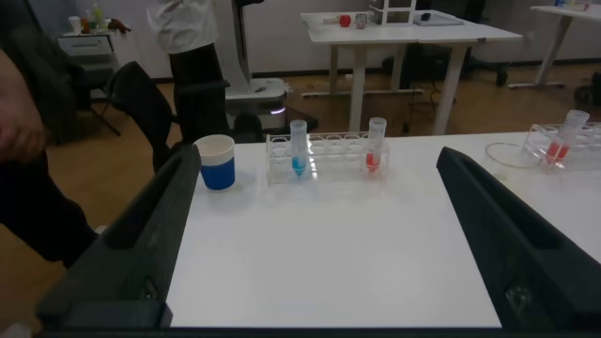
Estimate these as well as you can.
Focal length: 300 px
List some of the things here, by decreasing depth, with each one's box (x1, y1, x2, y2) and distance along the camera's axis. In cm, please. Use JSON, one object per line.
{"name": "white table", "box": [508, 5, 601, 89], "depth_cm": 279.6}
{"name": "black office chair", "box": [74, 69, 121, 136], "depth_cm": 222.5}
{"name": "metal can", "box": [355, 13, 368, 29], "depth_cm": 202.5}
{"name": "red apple", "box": [339, 15, 351, 27], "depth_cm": 200.2}
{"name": "white table", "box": [300, 10, 521, 135], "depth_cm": 168.4}
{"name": "clear test tube rack", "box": [266, 132, 390, 184], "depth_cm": 61.3}
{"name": "tube with red liquid", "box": [546, 110, 590, 164], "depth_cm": 59.3}
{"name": "tube with blue liquid", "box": [290, 120, 308, 177], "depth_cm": 55.6}
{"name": "tube with red liquid", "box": [366, 117, 387, 173], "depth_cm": 54.5}
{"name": "blue and white cup", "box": [194, 134, 235, 191], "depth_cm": 54.4}
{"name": "white table", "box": [167, 133, 601, 328], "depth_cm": 45.6}

